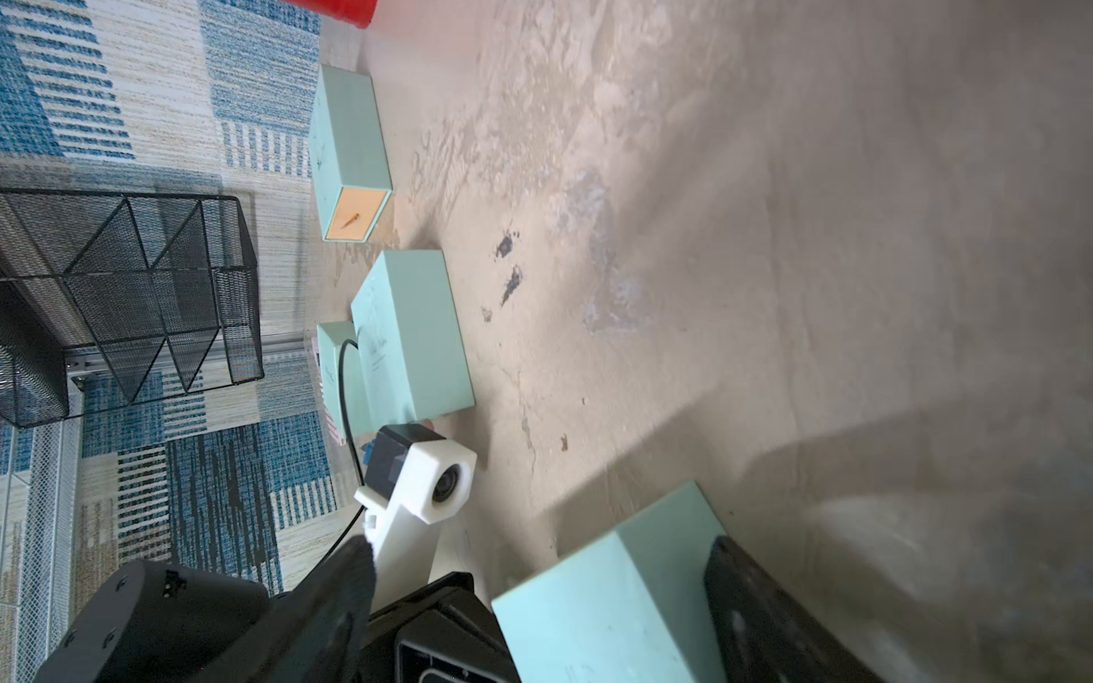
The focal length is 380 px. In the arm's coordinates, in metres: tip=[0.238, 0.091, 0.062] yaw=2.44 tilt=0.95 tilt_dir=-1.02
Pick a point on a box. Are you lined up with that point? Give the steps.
Box: pixel (350, 174)
Going straight down, the gripper lands at: (668, 484)
Gap right in the image ≈ -0.252 m
Gap up in the image ≈ 0.121 m
Image right, in the arm's axes = (cos(yaw), sin(yaw)) = (cos(2.44), sin(2.44)) = (-0.764, 0.645)
Image up, in the arm's axes = (-sin(yaw), cos(yaw)) = (-0.645, -0.764)
Move = gap right × image right + gap up × image up = -0.252 × (-0.764, 0.645) + 0.121 × (-0.645, -0.764) = (0.114, -0.255) m
New position = tip + move = (0.238, 0.091) + (0.114, -0.255) = (0.352, -0.164) m
Distance to move = √(0.114² + (-0.255)²) = 0.279 m
Lined up (within 0.02 m)? 0.279 ≥ 0.02, so no
